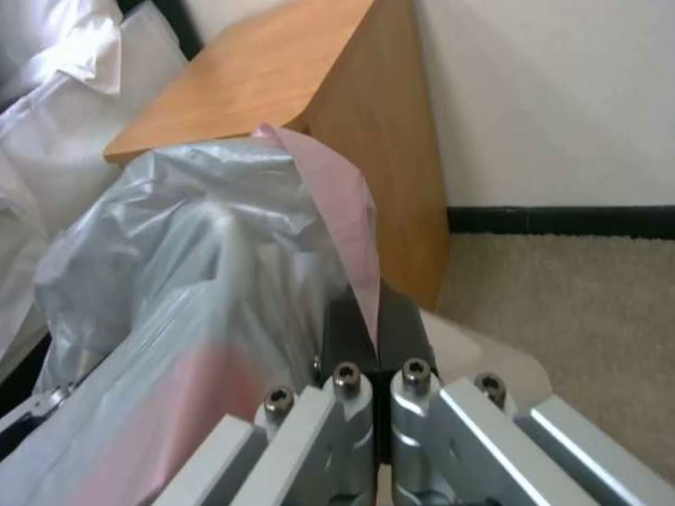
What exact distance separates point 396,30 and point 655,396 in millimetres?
549

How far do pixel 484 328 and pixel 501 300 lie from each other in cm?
5.6

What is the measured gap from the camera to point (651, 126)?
1.702 ft

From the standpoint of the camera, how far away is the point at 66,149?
0.55 metres

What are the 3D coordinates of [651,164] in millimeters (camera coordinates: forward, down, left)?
(549, -107, -502)

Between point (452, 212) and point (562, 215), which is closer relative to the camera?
point (562, 215)

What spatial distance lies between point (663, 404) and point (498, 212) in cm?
35.1

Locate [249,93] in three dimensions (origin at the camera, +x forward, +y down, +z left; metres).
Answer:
(0.429, -0.147, 0.108)

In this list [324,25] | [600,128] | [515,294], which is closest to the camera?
[324,25]

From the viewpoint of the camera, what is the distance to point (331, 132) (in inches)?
15.04

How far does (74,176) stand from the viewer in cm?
55.3

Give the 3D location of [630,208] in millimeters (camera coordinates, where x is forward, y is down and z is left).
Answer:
(602, -58, -516)

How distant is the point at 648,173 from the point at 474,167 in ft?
0.89

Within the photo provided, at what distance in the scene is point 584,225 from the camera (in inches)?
25.76

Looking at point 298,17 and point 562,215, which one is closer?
point 298,17

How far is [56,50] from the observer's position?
0.58m

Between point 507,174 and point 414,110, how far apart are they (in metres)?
0.23

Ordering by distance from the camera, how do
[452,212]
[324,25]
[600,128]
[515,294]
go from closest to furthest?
[324,25] → [600,128] → [515,294] → [452,212]

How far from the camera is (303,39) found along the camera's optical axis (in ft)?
1.54

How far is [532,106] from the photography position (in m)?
0.57

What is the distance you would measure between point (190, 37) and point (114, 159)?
1.139 ft

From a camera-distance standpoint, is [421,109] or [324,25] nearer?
[324,25]

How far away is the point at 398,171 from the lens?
21.14 inches
